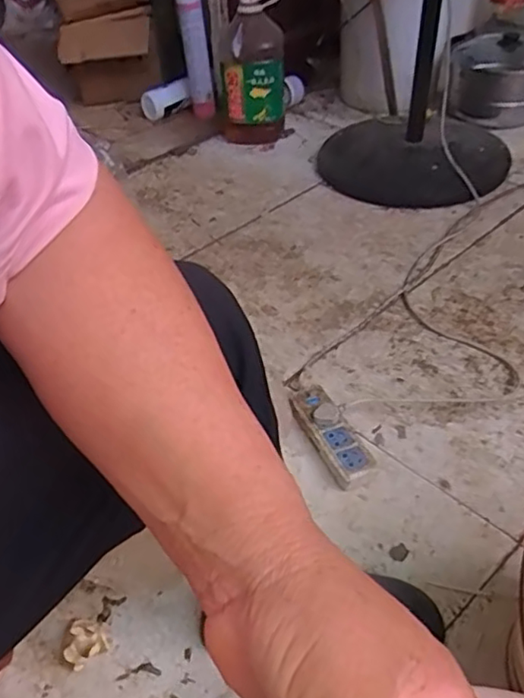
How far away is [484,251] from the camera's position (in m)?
1.23

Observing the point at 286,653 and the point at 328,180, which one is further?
the point at 328,180

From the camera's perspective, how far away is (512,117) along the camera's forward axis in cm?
171.1

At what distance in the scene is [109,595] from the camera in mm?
703

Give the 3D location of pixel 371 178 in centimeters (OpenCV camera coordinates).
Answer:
(24.6, -38.3, 141.8)

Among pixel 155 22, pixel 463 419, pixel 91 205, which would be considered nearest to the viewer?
pixel 91 205

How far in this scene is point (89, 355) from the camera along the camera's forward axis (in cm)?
25.0

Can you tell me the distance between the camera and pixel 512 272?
45.78 inches

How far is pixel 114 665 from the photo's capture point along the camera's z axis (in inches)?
25.24

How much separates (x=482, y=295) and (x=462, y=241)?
7.74 inches

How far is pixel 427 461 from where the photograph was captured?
83.4cm

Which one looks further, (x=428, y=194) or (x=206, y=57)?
(x=206, y=57)

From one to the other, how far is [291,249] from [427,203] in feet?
1.06

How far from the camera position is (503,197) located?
1371 millimetres

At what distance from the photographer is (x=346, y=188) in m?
1.44

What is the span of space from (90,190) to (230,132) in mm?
1488

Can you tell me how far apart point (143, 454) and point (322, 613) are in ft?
0.30

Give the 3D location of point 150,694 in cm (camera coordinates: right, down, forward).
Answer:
(-11.9, 37.0, 61.8)

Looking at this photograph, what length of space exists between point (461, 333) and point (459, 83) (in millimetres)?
933

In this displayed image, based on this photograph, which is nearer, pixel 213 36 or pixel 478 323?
pixel 478 323

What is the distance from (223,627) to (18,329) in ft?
0.52

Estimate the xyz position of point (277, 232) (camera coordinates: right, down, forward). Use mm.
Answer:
(32, -251, 1342)

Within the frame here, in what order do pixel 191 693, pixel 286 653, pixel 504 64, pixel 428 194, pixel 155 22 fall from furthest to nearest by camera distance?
1. pixel 155 22
2. pixel 504 64
3. pixel 428 194
4. pixel 191 693
5. pixel 286 653
